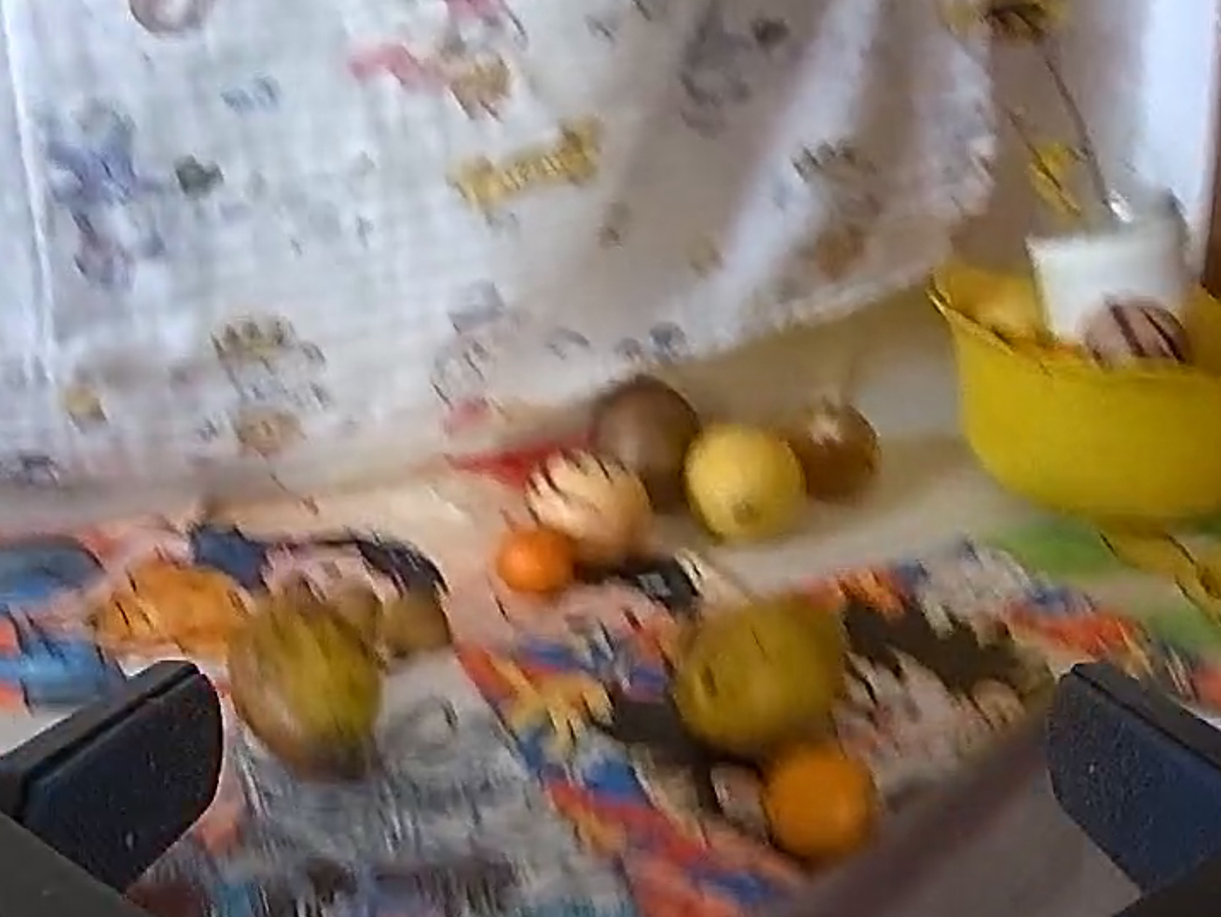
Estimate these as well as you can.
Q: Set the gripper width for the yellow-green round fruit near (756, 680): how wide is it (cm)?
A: About 5.8 cm
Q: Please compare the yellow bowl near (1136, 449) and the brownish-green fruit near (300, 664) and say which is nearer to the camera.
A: The brownish-green fruit
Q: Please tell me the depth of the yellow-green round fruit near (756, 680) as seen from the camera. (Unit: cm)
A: About 40.4 cm
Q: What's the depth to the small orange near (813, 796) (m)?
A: About 0.369 m
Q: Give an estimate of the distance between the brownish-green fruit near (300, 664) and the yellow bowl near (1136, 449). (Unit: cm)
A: About 38.8 cm
